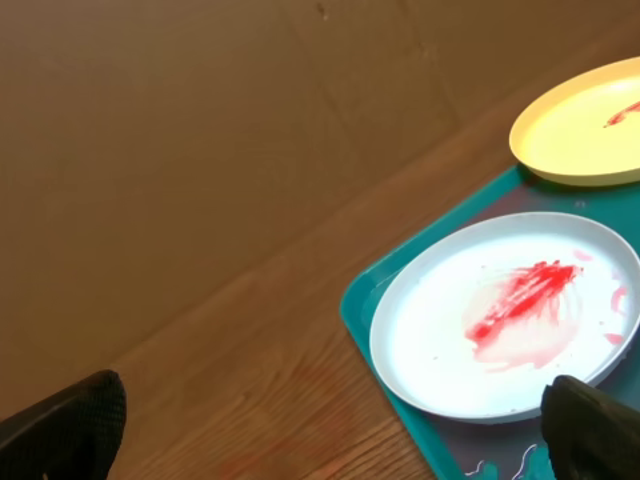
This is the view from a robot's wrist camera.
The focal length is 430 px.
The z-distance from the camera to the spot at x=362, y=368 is 13.7 inches.
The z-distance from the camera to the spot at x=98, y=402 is 3.4 inches.
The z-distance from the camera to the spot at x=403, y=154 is 24.9 inches.
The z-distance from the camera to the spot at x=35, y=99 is 20.8 inches.
